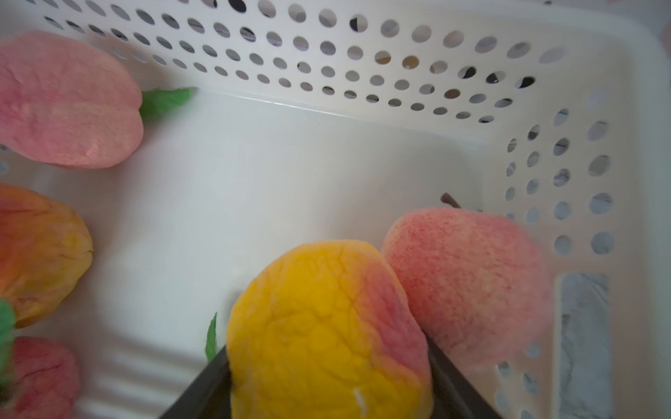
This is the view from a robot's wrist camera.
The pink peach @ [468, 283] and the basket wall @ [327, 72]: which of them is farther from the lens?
The basket wall, by depth.
